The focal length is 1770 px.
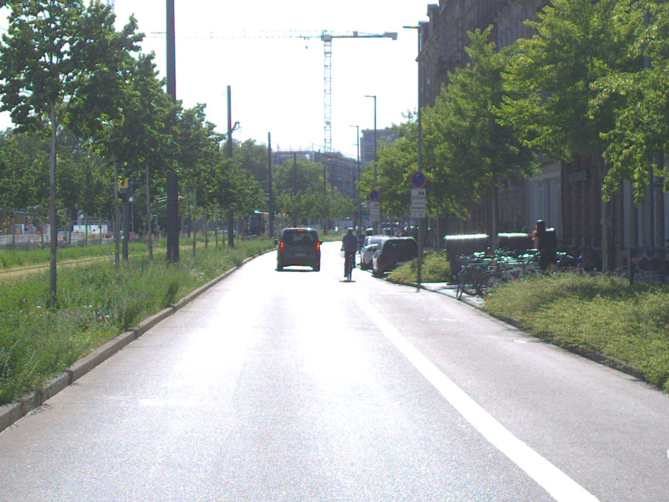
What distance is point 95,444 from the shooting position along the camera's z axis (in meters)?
12.8

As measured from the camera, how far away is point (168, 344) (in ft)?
78.9

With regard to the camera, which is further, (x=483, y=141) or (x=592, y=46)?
(x=483, y=141)

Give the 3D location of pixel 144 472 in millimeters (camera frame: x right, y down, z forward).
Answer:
(-1217, 1414, 11362)

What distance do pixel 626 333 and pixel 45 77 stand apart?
361 inches

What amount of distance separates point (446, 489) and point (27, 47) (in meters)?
17.1

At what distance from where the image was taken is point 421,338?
89.4 feet

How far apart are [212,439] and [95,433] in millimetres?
926

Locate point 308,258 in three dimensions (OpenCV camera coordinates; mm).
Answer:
(-1063, 317, 74309)

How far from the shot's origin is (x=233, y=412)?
15.5 m

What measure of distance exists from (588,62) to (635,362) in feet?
47.4

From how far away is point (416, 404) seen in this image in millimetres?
16543

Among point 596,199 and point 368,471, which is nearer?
point 368,471

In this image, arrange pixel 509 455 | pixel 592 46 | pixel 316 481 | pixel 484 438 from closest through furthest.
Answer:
pixel 316 481, pixel 509 455, pixel 484 438, pixel 592 46

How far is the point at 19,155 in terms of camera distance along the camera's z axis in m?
76.3

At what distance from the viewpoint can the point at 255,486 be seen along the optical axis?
1092 cm

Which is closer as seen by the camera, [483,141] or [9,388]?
[9,388]

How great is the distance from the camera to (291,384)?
18.4 meters

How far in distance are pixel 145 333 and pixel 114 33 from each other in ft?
15.3

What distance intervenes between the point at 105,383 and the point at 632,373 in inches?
265

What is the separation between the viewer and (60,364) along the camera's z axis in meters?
15.9

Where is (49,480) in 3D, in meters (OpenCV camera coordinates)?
(-1.77, 1.41, 10.97)

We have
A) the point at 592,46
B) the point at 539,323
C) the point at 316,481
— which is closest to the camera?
the point at 316,481
